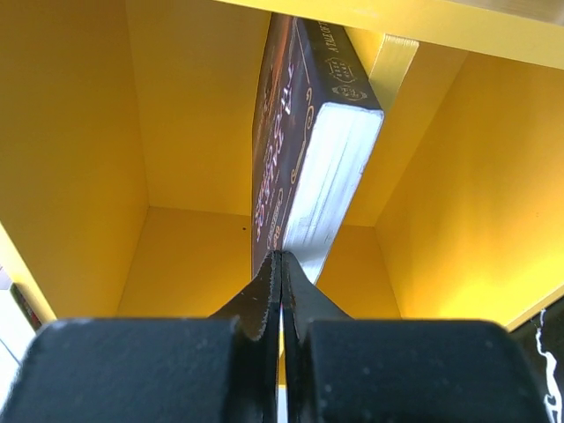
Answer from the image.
Need depth of point (422,249) from the camera. Roughly is fine.
Answer:
38 centimetres
What's the distance from my viewpoint to point (226,152)? Roughly is fine.
Answer:
40 centimetres
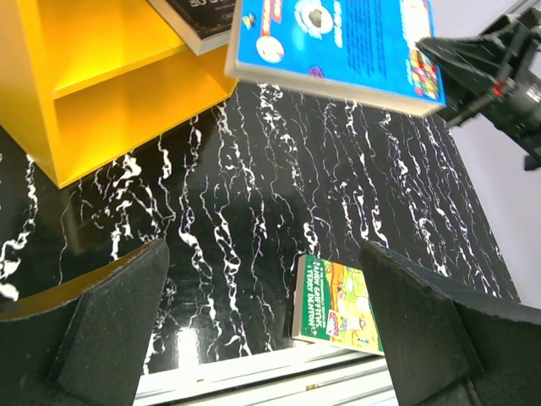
Need depth of point (32,62) from the camera. Roughly is fine.
Answer:
26 centimetres
What's the distance from my viewpoint to point (110,301)? Roughly is fine.
Answer:
9 centimetres
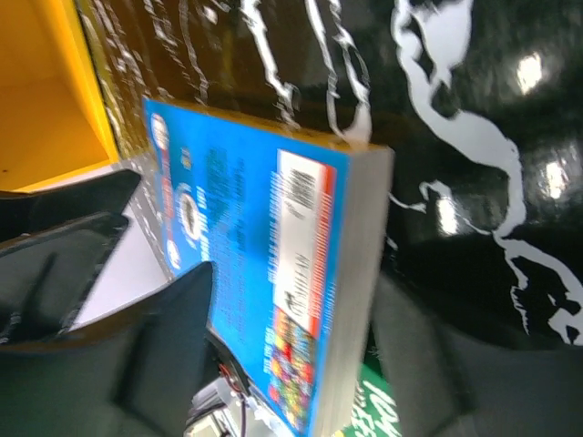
Need depth of point (352,158) from the camera. Roughly is fine.
Answer:
10 centimetres
What's the distance from my viewpoint to point (396,186)? Roughly is fine.
Answer:
12 centimetres
